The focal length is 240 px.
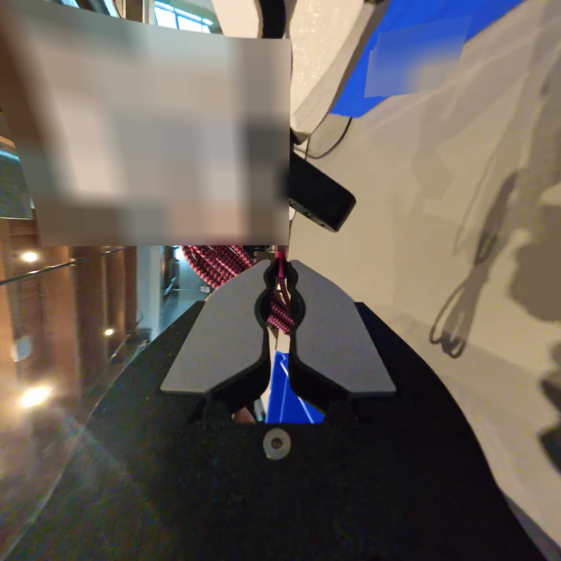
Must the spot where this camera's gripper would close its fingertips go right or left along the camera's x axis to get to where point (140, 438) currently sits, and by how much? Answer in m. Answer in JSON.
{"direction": "left", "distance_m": 0.031}

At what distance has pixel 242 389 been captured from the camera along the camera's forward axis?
6.8 centimetres

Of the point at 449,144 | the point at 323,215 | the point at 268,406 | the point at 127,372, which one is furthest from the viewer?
the point at 268,406

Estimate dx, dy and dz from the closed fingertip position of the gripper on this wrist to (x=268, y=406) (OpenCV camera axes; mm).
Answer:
(-20, 226, 260)

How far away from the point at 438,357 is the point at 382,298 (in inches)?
3.67

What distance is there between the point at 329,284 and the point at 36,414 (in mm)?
5582

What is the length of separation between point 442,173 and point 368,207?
0.11 meters

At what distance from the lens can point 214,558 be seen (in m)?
0.04

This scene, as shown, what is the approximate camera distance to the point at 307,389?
0.07 meters

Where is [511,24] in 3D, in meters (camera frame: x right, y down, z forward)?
(0.179, -0.198, 0.182)

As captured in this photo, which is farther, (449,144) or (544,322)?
(449,144)

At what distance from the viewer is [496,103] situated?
189mm

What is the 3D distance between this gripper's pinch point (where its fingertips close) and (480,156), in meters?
0.20

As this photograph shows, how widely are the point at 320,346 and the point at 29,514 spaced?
5.50 metres

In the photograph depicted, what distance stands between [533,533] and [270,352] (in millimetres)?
645

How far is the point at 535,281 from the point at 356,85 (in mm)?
276

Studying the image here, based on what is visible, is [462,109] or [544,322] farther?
[462,109]

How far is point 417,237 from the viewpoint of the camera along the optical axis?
25.5 cm

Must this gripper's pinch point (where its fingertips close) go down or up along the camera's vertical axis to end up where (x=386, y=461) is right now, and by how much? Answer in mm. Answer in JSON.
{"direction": "down", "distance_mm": 45}

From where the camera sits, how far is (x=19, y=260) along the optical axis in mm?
3205

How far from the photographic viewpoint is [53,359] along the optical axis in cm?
391.8

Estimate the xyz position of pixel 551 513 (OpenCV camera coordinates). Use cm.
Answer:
(17.1, 14.7, 14.8)

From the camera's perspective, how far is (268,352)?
0.07 m

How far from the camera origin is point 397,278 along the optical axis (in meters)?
0.28

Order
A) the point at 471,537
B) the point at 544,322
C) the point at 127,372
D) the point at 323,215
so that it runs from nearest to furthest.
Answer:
1. the point at 471,537
2. the point at 127,372
3. the point at 323,215
4. the point at 544,322

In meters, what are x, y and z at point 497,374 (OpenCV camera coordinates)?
(0.165, 0.071, 0.179)

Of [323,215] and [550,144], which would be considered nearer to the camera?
[323,215]
